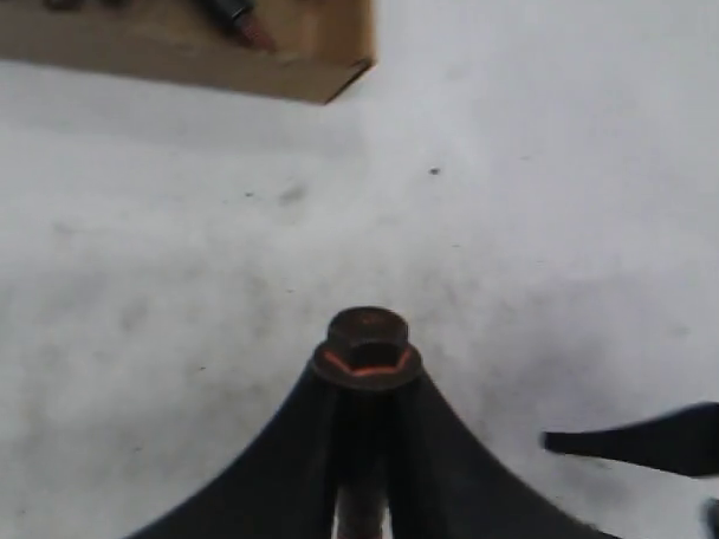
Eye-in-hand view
- For this image, determine the depth of the point at column 2, row 206.
- 22.7 cm
- Which sits in front relative to the camera, the rusty bolt near column 364, row 350 or the point at column 659, row 234?
- The rusty bolt near column 364, row 350
- What depth does the camera see the point at column 328, row 302 at?
- 29.4 cm
- What depth would a depth sensor at the camera report for the point at column 699, row 86?
- 58.3 cm
